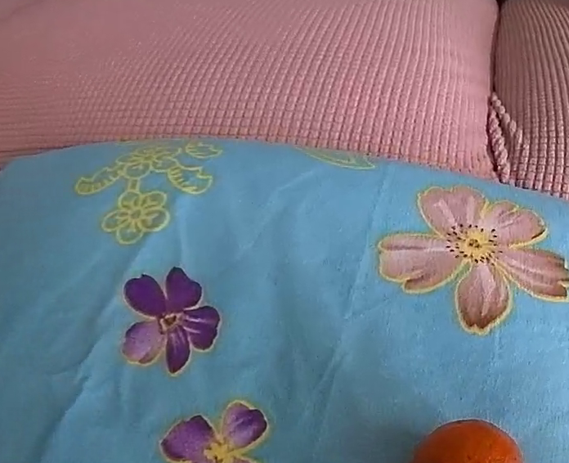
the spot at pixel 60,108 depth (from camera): 38 cm
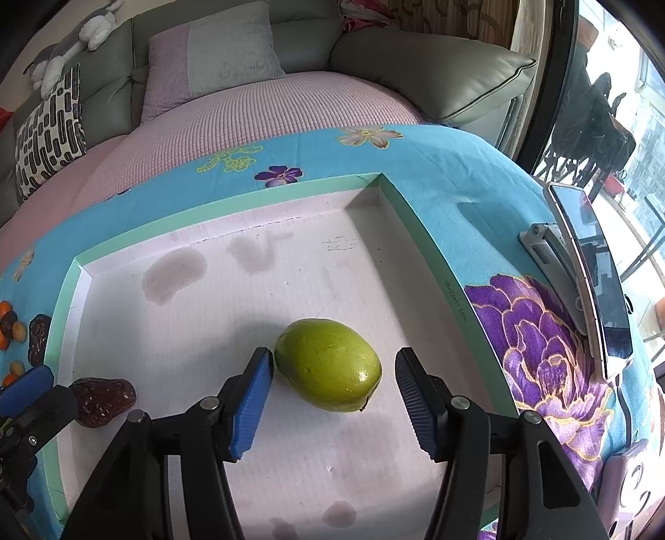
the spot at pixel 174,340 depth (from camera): 14 cm
